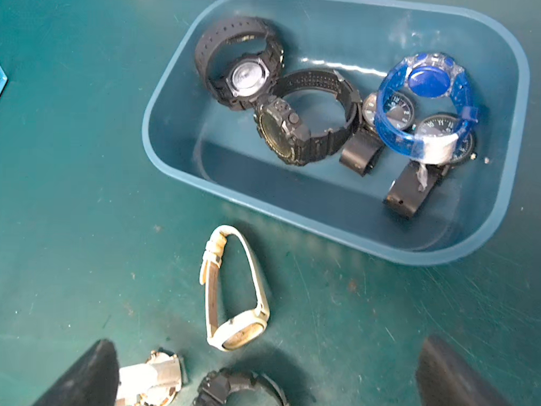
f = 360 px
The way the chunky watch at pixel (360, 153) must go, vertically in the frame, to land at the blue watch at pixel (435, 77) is up.
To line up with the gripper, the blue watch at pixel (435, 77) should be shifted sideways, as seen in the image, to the left.
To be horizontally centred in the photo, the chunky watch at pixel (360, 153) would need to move left.
